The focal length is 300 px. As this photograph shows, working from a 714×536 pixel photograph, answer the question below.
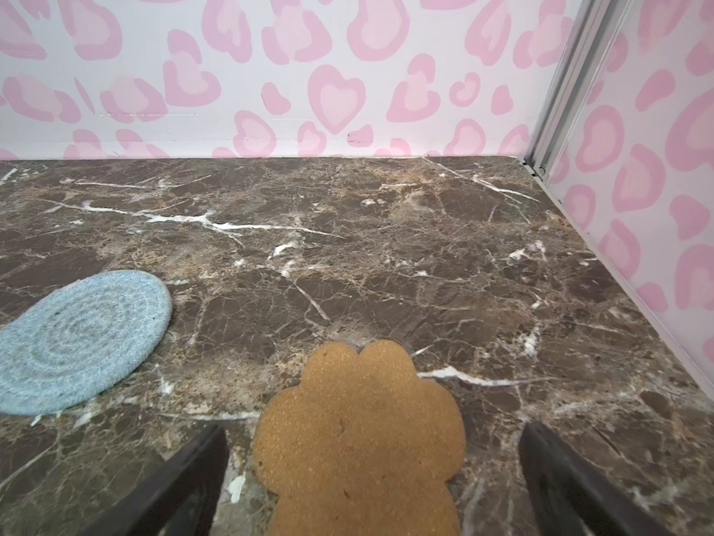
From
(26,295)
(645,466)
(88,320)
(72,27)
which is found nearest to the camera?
(645,466)

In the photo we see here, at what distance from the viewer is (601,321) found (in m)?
0.223

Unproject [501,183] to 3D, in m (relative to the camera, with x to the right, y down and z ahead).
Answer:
(0.176, -0.095, 0.355)

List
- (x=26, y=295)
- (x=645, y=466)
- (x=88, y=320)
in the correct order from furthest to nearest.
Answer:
(x=26, y=295)
(x=88, y=320)
(x=645, y=466)

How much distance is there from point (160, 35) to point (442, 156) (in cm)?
35.3

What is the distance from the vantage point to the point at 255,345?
21.3cm

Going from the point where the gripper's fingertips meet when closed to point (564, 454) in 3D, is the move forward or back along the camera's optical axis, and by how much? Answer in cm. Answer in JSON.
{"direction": "back", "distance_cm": 2.1}

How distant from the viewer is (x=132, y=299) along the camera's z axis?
23.4cm

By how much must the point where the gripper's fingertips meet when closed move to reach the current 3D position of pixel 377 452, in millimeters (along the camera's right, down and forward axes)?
(8, 43, 69)

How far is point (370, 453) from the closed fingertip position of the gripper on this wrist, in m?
0.081

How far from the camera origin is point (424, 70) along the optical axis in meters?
0.371

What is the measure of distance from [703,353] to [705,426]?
0.391 feet

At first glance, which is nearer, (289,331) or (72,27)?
(289,331)

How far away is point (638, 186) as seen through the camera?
30.3 centimetres

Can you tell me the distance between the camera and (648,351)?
206mm

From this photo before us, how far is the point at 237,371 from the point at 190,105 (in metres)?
0.347

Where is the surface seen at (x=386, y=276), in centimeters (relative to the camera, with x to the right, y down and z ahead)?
(2.6, 0.7, 25.7)

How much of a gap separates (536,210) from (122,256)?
1.339 ft

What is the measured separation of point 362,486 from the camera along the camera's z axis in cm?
15.3

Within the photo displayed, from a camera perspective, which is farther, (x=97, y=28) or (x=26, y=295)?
(x=97, y=28)

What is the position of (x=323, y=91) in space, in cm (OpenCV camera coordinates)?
(-4.1, -21.0, 38.6)

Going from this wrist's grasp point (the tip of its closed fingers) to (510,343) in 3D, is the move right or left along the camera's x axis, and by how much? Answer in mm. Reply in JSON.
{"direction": "right", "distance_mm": 108}

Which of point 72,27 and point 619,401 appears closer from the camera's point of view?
point 619,401

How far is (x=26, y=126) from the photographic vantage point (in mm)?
405

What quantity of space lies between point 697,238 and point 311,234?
13.75 inches

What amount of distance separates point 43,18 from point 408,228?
0.438 m

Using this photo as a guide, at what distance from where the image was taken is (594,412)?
17.9 centimetres
